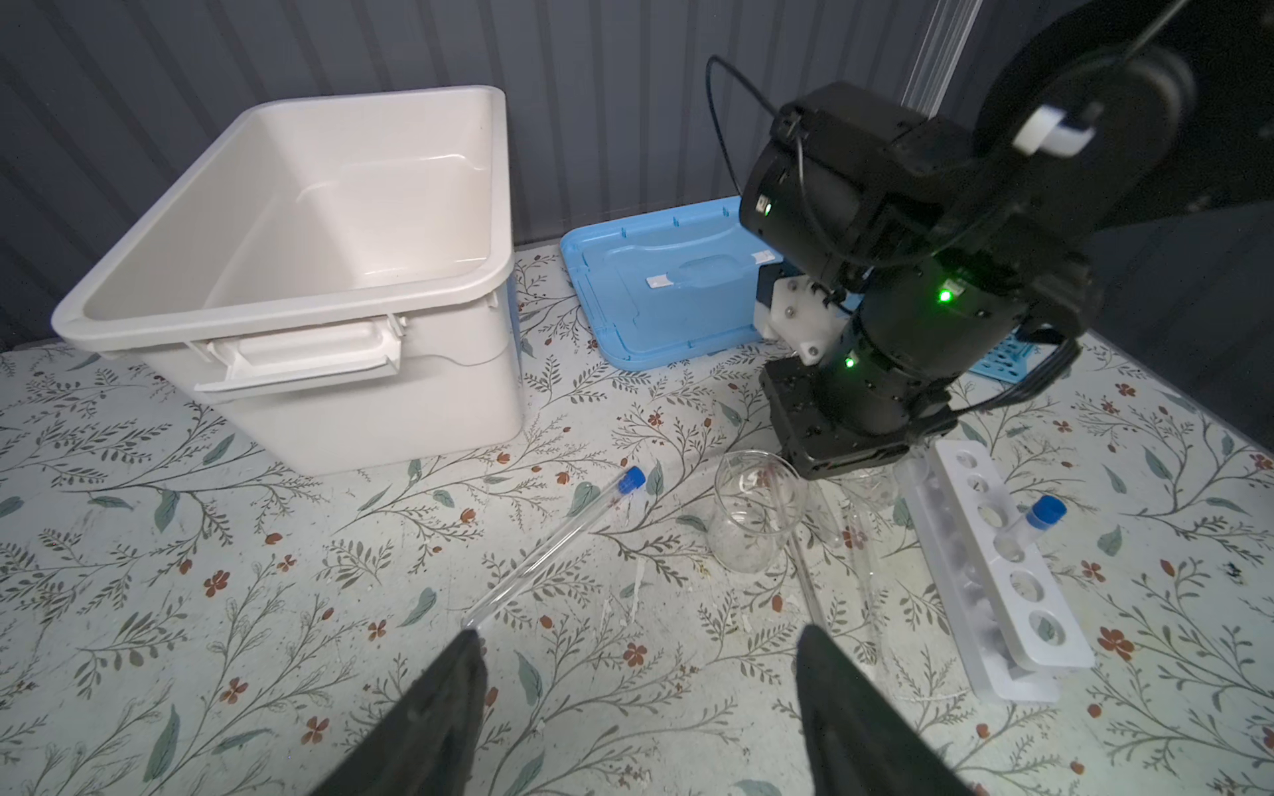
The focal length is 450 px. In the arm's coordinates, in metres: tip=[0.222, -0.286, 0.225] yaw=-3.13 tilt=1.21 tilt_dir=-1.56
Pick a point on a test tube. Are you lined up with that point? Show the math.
Test tube: at (586, 515)
Where the gripper would land, going straight down: (633, 771)
Offset right in the image: about -0.034 m
Offset up in the image: about 0.143 m
Image right, in the arm's axes = (cos(yaw), sin(yaw)) = (cos(-3.13), sin(-3.13)) = (-1.000, -0.012)
Image up, in the arm's axes = (-sin(yaw), cos(yaw)) = (0.012, -1.000)
Move = offset right * image right + offset up * image up = -0.034 * (-1.000, -0.012) + 0.143 * (0.012, -1.000) = (0.036, -0.143) m
Goal = tip + move = (0.222, -0.286) + (0.036, -0.143) = (0.258, -0.429) m
Distance to move = sqrt(0.036^2 + (-0.143)^2) = 0.147 m
Lined up (within 0.02 m)? 0.147 >= 0.02, so no
